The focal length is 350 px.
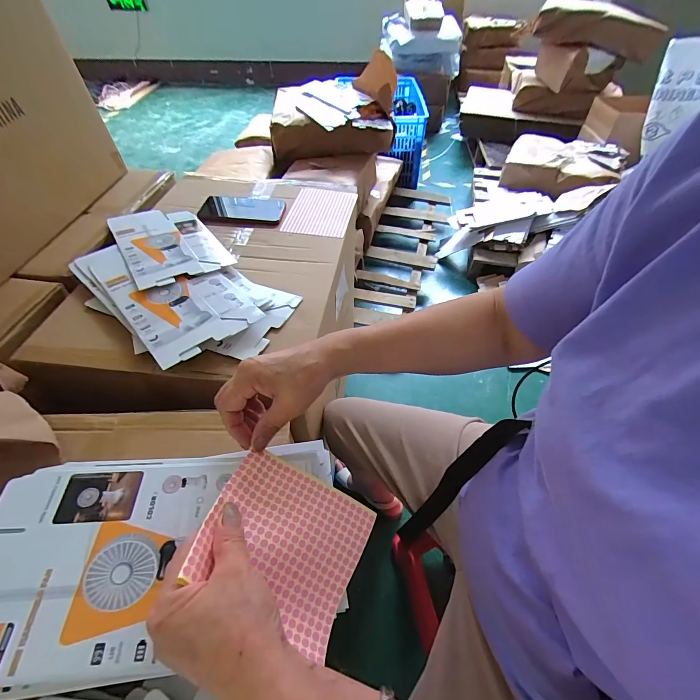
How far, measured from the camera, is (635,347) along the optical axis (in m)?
0.19

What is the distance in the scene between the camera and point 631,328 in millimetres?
191

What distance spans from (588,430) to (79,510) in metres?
0.39

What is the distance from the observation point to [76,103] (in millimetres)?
740

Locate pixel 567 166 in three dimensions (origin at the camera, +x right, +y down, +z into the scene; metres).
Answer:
(1.059, -0.889, 1.708)

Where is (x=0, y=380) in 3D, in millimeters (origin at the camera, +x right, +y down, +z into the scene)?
(-386, 34, 397)

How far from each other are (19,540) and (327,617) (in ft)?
0.84

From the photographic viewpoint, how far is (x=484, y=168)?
2169 millimetres

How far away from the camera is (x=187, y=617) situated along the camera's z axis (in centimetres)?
20.5

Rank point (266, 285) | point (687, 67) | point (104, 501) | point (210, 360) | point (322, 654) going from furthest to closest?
point (687, 67)
point (266, 285)
point (210, 360)
point (104, 501)
point (322, 654)

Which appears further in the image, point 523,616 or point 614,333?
point 523,616

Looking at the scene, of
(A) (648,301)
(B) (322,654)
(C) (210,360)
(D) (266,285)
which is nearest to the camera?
(A) (648,301)

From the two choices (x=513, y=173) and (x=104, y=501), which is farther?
(x=513, y=173)

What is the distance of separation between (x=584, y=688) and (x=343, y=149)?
66.07 inches

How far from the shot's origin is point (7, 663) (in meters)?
0.24

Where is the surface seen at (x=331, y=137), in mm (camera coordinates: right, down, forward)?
(-73, -853, 1438)

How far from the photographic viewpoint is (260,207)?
76.4 centimetres

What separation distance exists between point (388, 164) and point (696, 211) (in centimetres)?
190.6

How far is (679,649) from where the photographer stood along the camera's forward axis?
0.14m

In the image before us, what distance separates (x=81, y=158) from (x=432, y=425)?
0.95m

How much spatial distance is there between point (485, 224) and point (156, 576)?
5.616ft

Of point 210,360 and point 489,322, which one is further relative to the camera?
point 210,360

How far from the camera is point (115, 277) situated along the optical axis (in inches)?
21.94
